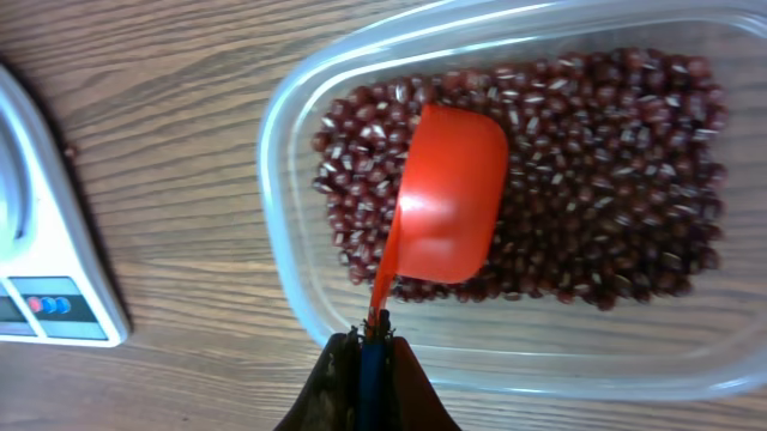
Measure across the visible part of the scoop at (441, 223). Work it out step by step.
Physical size ≈ 3.3 cm
Edge pixels: (396, 212), (490, 236)
Size in the image = √((490 - 396)² + (236 - 212)²) = 97 px
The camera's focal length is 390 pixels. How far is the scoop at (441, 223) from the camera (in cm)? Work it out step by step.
Depth = focal length × physical size / size in the image = 390 × 3.3 / 97 = 13.3 cm
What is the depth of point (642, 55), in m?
0.119
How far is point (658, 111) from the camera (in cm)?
12.5
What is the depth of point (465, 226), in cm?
12.4
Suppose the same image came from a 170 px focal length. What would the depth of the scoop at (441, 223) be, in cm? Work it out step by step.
Depth = focal length × physical size / size in the image = 170 × 3.3 / 97 = 5.8 cm
